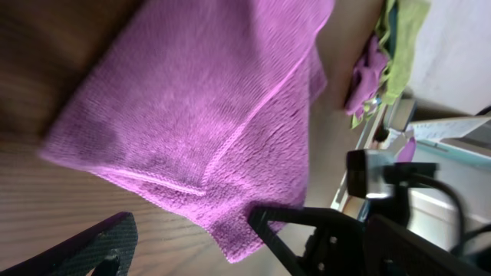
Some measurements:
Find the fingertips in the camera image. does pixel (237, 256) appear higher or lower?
Lower.
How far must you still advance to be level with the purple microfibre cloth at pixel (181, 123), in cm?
6.7 cm.
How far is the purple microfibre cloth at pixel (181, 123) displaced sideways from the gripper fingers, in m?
Left by 0.039 m.
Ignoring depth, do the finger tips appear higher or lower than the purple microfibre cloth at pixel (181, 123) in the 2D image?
Lower.
